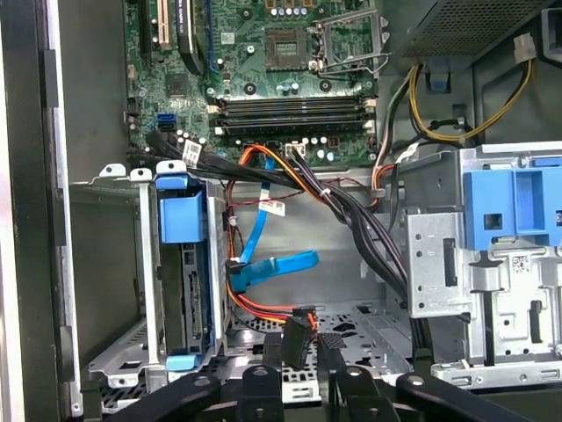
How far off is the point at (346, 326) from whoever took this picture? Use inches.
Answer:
12.4
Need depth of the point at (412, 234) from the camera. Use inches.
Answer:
8.0
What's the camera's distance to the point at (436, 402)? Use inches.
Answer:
4.1
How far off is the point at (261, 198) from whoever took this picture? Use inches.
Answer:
11.7
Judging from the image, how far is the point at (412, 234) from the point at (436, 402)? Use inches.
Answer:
4.4
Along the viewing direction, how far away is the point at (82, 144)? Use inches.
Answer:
9.7
